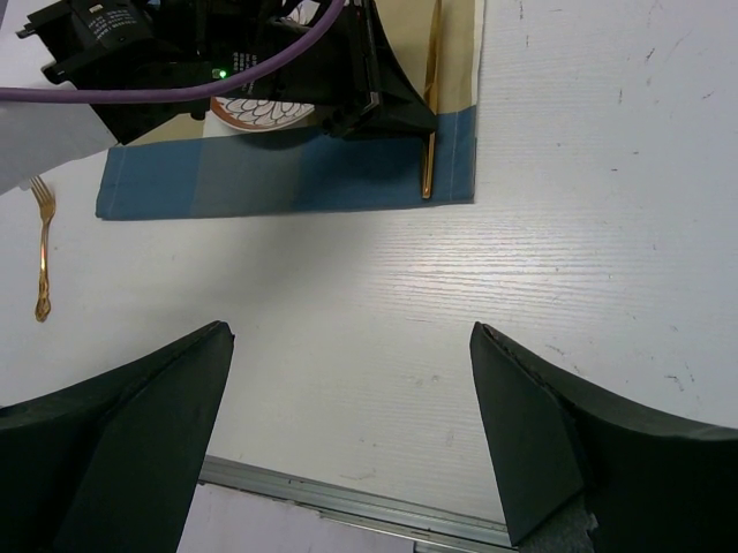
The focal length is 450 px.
**Question:** The gold knife at (434, 51), left or right of the fingertips, and how much in inches? Number only. Use signs: + is right.
**Answer:** +2.7

**Question:** how far forward along the tool axis is the gold knife at (434, 51) relative to the finger tips
[inches] Number only.
**Answer:** 15.4

